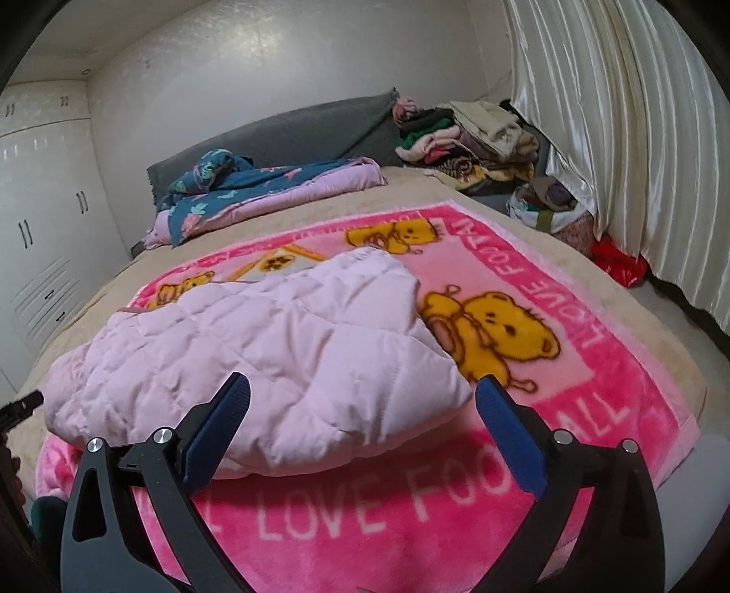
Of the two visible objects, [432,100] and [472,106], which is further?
[432,100]

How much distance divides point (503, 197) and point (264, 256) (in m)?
1.489

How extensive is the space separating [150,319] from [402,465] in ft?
1.171

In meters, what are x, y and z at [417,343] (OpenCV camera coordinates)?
(0.034, 0.028, 0.174)

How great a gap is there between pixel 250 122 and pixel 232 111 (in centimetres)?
21.9

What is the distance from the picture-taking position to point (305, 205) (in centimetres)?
126.4

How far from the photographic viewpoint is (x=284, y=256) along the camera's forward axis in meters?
0.684

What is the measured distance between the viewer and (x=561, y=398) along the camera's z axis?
0.218 metres

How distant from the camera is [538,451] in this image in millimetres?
60

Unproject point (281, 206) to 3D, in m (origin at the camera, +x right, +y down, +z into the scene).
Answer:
(-0.398, -0.453, 1.275)

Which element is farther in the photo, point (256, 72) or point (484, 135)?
point (256, 72)

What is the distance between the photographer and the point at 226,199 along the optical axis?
1288 millimetres

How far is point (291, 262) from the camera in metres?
0.650

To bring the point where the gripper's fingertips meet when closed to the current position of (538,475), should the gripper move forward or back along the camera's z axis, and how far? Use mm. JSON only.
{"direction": "back", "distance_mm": 74}

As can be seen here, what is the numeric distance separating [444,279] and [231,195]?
131.8 centimetres

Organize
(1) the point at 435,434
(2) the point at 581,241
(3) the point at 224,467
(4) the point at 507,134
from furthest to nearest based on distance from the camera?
1. (4) the point at 507,134
2. (2) the point at 581,241
3. (1) the point at 435,434
4. (3) the point at 224,467

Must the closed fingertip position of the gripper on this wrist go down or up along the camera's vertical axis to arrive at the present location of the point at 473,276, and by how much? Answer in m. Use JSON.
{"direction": "up", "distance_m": 0.074}

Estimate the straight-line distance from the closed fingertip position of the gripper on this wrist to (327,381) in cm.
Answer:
7.0

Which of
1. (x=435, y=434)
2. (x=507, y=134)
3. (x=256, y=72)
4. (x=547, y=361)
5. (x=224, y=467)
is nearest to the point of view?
(x=224, y=467)

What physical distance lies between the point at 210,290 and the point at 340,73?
225.5cm

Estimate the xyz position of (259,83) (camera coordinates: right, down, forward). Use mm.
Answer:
(-839, -1749, 1653)

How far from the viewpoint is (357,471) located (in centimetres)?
21.7

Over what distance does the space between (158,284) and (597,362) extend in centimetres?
101.5

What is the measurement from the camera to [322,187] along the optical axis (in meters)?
1.287

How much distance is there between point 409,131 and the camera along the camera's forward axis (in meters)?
1.576

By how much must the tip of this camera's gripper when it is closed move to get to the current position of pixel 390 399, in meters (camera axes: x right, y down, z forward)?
(0.016, 0.024, 0.033)
